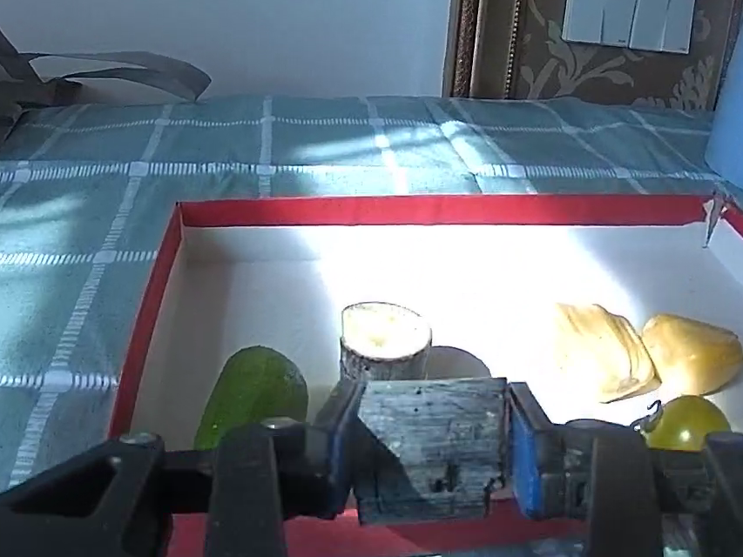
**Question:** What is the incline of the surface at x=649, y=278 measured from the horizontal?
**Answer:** 4 degrees

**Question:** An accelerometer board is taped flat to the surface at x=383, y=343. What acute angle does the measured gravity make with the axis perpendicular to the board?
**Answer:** 3 degrees

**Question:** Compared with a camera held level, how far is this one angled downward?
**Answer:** 33 degrees

